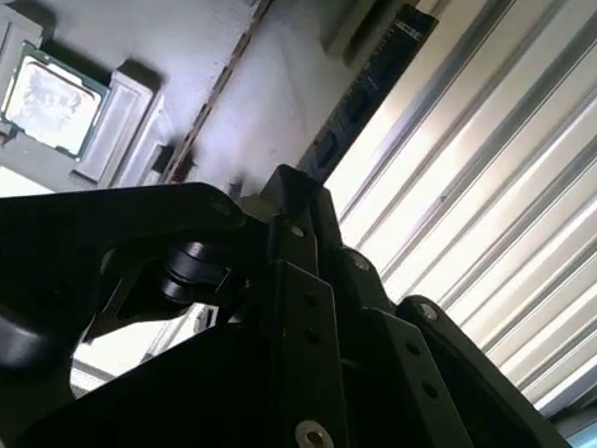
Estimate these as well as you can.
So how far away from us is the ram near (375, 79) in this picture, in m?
The ram near (375, 79) sits about 0.140 m away.
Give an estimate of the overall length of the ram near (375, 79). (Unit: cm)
5.5 cm or so.
